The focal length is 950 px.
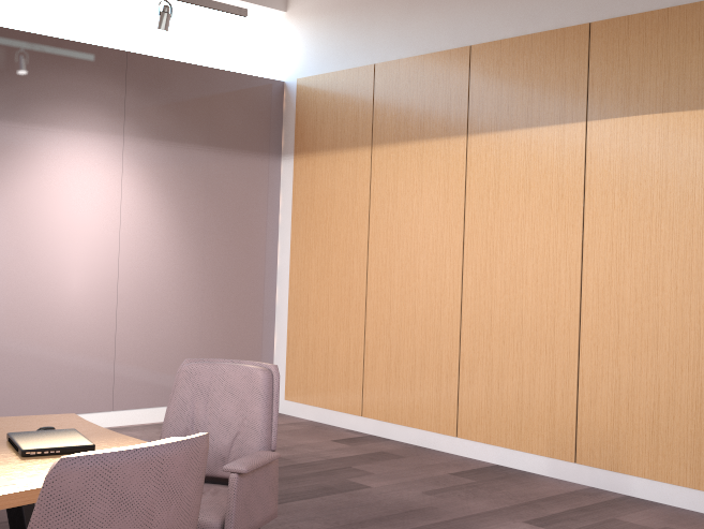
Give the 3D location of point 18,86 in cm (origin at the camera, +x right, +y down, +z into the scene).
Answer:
(-248, -133, 730)

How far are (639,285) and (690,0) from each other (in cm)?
177

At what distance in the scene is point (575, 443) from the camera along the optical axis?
20.3ft

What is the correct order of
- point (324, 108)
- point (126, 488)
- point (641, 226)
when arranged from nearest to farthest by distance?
point (126, 488) → point (641, 226) → point (324, 108)

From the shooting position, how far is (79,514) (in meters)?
2.22

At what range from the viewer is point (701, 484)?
18.0ft

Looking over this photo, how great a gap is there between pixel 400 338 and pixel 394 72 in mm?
2139

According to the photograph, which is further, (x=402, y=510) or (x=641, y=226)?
(x=641, y=226)

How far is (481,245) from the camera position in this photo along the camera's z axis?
22.6ft

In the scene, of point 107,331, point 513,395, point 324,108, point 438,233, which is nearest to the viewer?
point 513,395

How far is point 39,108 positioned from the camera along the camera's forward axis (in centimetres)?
740

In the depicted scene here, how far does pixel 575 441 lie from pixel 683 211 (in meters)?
1.68

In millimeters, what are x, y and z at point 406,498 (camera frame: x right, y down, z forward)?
(329, 1397, 5701)

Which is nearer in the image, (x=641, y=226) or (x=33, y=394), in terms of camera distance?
(x=641, y=226)

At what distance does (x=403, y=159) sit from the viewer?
24.8 feet

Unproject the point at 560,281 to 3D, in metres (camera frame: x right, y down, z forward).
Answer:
(1.40, 0.12, 6.31)

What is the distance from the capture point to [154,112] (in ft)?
26.3

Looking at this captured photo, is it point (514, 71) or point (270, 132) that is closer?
point (514, 71)

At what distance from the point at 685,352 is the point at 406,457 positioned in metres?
2.24

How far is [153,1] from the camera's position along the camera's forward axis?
27.4 feet

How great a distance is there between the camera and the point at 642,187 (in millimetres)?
5837

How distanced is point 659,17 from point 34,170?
184 inches

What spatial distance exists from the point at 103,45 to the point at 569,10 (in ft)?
12.9
